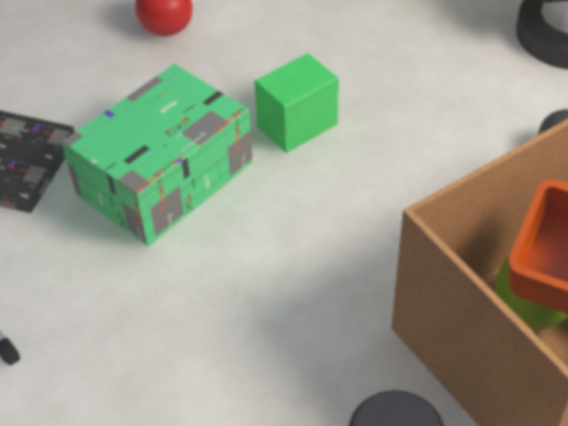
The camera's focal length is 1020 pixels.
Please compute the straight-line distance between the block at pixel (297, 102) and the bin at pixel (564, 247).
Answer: About 322 millimeters.
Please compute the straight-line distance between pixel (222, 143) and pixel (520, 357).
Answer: About 401 millimeters.
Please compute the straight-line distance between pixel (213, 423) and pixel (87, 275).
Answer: About 208 millimeters.
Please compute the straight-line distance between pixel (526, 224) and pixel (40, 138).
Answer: About 524 millimeters.
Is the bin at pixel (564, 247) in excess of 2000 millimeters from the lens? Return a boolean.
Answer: False
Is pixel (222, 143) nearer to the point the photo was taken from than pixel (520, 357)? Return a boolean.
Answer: False
